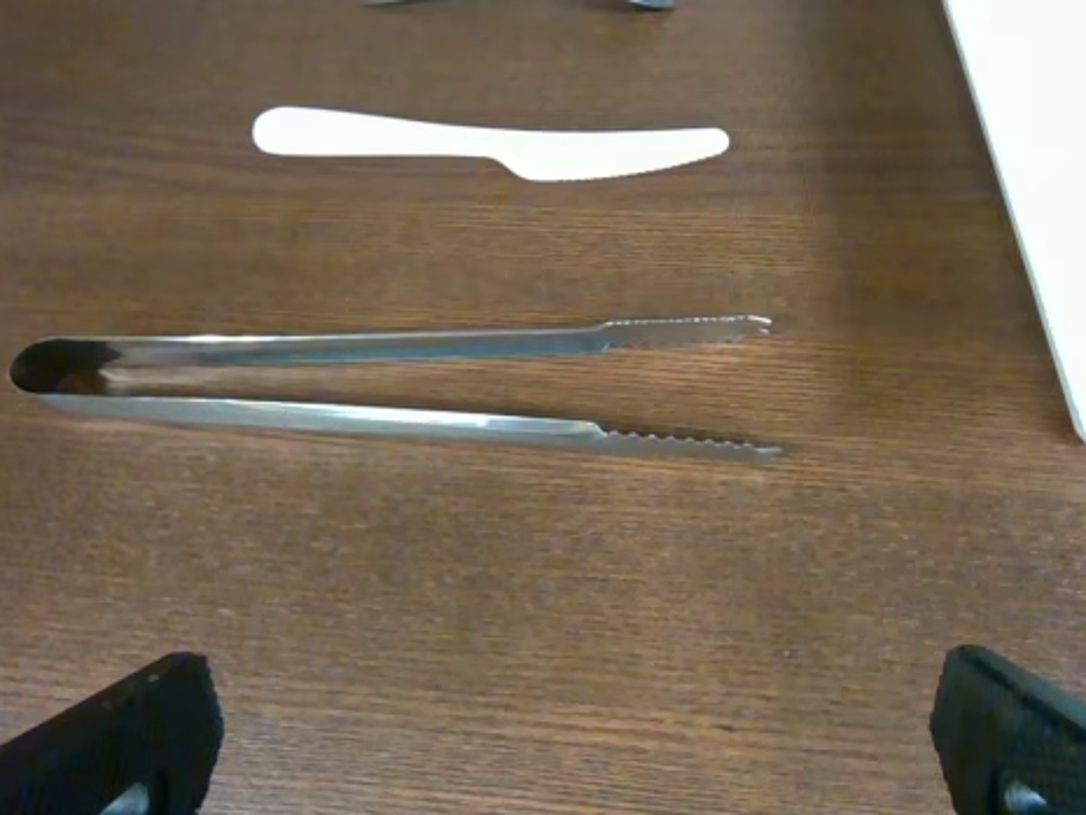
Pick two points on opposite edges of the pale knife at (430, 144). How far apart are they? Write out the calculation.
True size ≈ 17.0 cm
Edge pixels: (253, 135), (703, 159)
Apparent size = √((703 - 253)² + (159 - 135)²) = 451 px
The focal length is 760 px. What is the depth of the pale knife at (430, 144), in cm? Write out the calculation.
Distance = focal length × true size / apparent size = 760 × 17.0 / 451 = 28.6 cm
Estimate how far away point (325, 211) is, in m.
0.267
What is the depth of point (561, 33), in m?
0.296
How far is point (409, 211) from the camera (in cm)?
26.3
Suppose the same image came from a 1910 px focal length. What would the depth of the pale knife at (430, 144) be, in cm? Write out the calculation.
Distance = focal length × true size / apparent size = 1910 × 17.0 / 451 = 72.0 cm
